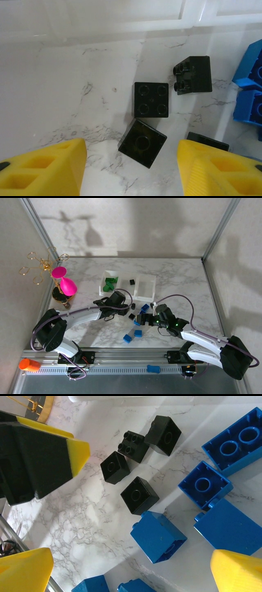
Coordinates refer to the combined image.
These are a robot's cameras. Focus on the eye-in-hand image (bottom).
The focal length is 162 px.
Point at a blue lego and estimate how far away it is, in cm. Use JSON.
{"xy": [158, 536], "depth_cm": 14.5}
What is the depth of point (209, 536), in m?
0.120
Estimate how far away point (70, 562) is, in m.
0.267
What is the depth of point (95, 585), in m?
0.197
